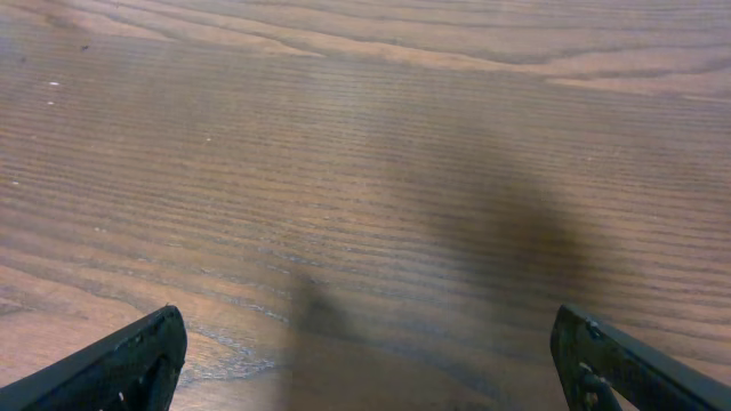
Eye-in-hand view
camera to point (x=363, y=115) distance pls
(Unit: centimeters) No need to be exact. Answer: 21 cm
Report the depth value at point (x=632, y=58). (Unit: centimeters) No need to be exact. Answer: 23 cm
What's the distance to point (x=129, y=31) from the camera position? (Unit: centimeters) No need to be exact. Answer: 26 cm
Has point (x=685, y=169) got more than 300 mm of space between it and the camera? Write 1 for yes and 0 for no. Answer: 0
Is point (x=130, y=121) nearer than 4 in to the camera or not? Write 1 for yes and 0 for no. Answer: 0
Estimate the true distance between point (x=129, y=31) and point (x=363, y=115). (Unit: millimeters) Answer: 186 mm
